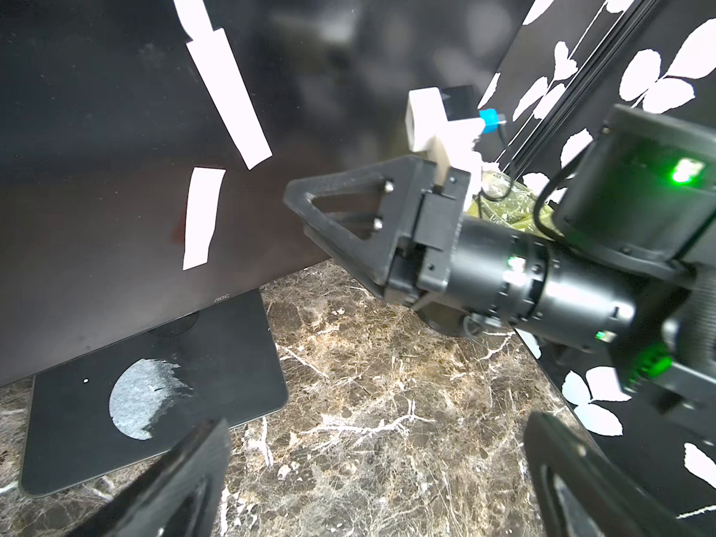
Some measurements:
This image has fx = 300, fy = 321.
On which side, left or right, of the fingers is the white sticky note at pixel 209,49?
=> left
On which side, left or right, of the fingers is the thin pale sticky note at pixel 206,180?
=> left
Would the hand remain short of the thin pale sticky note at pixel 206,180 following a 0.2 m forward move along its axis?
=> no
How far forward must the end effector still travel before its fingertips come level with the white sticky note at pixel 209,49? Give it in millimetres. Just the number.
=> 120
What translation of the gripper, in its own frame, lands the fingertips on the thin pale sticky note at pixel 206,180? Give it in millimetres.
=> left 109, up 43 and forward 138
